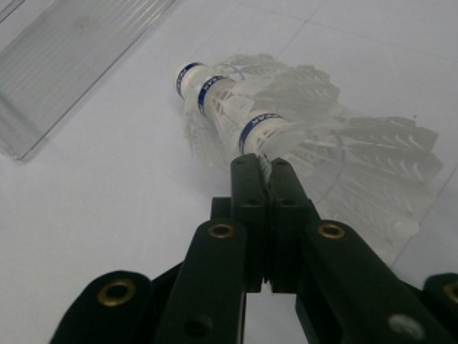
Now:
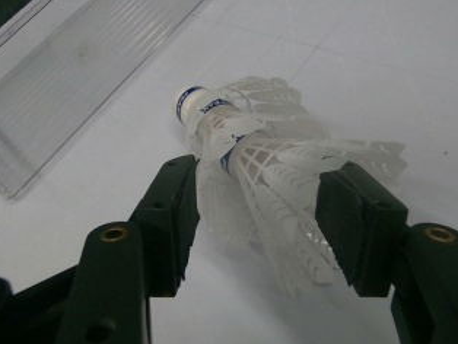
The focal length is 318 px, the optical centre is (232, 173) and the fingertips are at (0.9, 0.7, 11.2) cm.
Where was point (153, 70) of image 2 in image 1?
[153, 42]
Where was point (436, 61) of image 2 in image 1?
[413, 35]
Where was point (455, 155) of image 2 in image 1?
[423, 118]
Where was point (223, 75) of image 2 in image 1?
[219, 48]
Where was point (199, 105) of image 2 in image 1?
[197, 83]
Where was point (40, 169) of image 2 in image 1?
[46, 133]
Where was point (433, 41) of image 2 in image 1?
[412, 16]
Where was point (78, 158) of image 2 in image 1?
[82, 123]
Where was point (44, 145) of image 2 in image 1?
[49, 111]
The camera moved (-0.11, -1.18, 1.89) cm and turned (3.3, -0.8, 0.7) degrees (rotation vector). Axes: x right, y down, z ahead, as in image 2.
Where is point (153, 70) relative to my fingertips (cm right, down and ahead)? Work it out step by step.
In image 1: (153, 42)
Lens distortion: small
Without the rotation = (153, 42) rotated by (-3.3, 0.8, -0.7) degrees = (158, 64)
Disparity in y = 64 - 70 = -6 px, too small to triangulate
Depth by eye ~ 24.3 cm
Right of the camera = (x - centre x) * depth / focal length = (153 - 232) * 24.3 / 318 = -6.0 cm
Down from the camera = (y - centre y) * depth / focal length = (70 - 173) * 24.3 / 318 = -7.9 cm
From the fingertips = (right, down, depth) - fingertips = (-6.0, -7.9, 24.3) - (0.9, 0.7, 11.2) = (-6.9, -8.6, 13.1) cm
Between the fingers? no
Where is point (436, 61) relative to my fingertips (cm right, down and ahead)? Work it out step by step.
In image 1: (413, 35)
Lens distortion: small
Without the rotation = (413, 35) rotated by (-3.3, 0.8, -0.7) degrees = (413, 53)
Disparity in x = 413 - 436 = -23 px
Pixels from centre = 413 - 232 = 181 px
Depth = (focal length * move right - pixels from centre * move ahead) / disparity = (318 * (-0.11) - 181 * 1.89) / (-23) = (-34.98 - 342.09) / (-23) = -377.07 / (-23) = 16.4 cm
Right of the camera = (x - centre x) * depth / focal length = (436 - 232) * 16.4 / 318 = 10.5 cm
Down from the camera = (y - centre y) * depth / focal length = (61 - 173) * 16.4 / 318 = -5.8 cm
From the fingertips = (right, down, depth) - fingertips = (10.5, -5.8, 16.4) - (0.9, 0.7, 11.2) = (9.6, -6.5, 5.2) cm
Between the fingers? no
